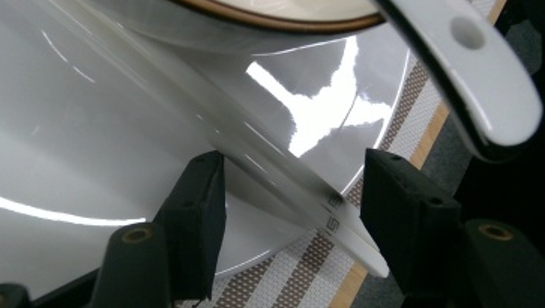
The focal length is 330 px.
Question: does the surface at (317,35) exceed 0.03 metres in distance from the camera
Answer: yep

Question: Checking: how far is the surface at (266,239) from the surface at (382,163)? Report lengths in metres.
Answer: Close to 0.047 metres.

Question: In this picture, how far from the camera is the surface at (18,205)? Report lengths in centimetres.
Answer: 8.8 centimetres from the camera.

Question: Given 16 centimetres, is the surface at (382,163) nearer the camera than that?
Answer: yep

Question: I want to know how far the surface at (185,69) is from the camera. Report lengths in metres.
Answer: I'd say 0.104 metres.

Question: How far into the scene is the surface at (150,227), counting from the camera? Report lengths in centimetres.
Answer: About 6.4 centimetres.

